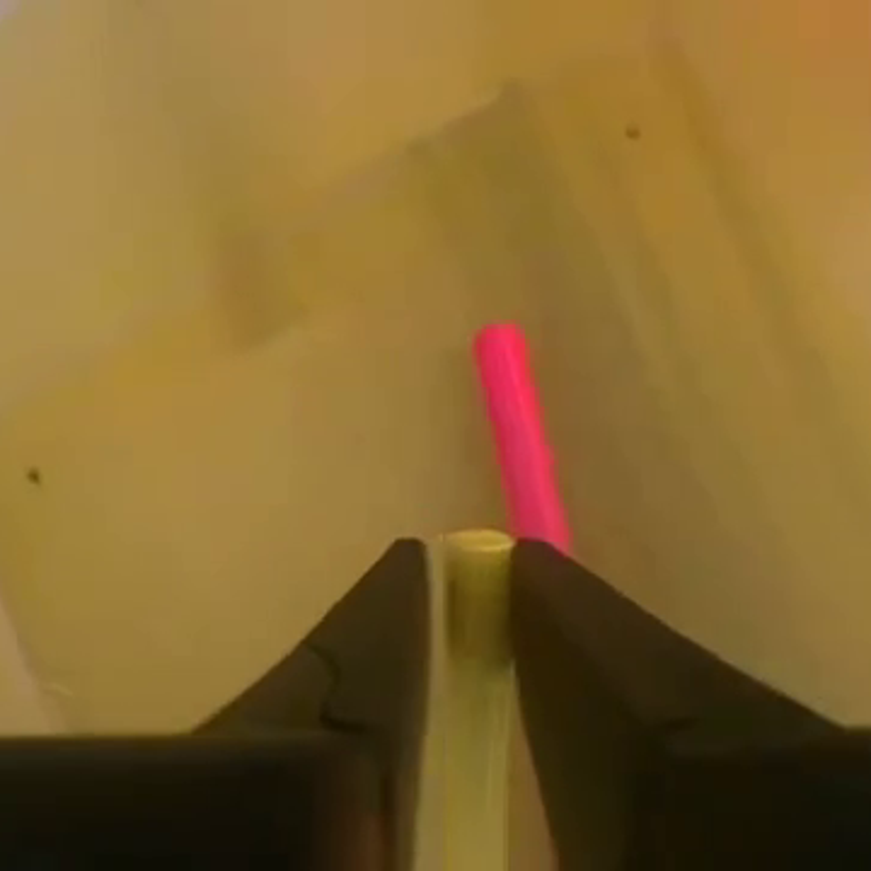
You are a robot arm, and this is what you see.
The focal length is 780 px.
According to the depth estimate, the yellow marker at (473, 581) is 10.8 centimeters from the camera.
